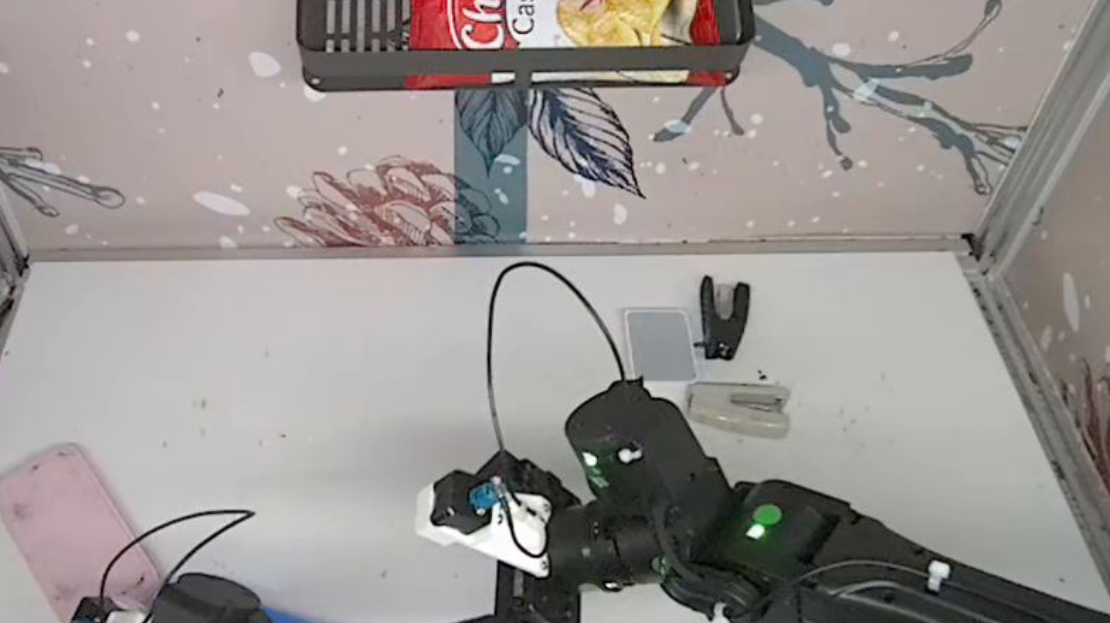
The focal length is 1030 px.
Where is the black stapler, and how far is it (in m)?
(719, 334), 1.122 m
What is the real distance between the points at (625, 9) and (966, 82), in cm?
44.9
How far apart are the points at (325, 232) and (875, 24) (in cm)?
65.2
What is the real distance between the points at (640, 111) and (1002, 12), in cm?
37.2
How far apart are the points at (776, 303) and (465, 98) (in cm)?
42.9
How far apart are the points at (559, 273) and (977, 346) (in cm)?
79.2
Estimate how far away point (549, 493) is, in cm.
70.9
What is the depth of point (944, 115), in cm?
114.3
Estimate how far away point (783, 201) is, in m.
1.23
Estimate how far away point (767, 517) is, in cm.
58.6
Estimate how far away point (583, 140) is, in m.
1.18
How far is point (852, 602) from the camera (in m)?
0.53
